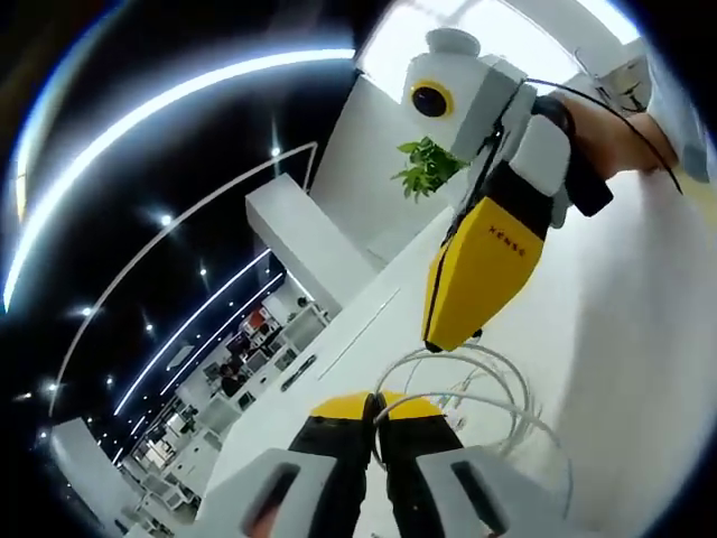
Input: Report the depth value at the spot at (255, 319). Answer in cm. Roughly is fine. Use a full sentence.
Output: The distance between the lens and the spot at (255, 319) is 476 centimetres.
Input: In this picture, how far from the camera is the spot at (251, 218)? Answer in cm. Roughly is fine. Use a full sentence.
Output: The distance between the lens and the spot at (251, 218) is 297 centimetres.
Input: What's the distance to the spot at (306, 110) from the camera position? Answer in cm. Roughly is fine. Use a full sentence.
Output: Measured from the camera, the spot at (306, 110) is 224 centimetres away.
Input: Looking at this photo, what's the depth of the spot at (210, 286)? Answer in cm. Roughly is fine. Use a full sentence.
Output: The spot at (210, 286) has a depth from the camera of 392 centimetres.
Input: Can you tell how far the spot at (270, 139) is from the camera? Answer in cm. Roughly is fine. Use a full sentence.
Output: By my estimate, the spot at (270, 139) is 232 centimetres from the camera.
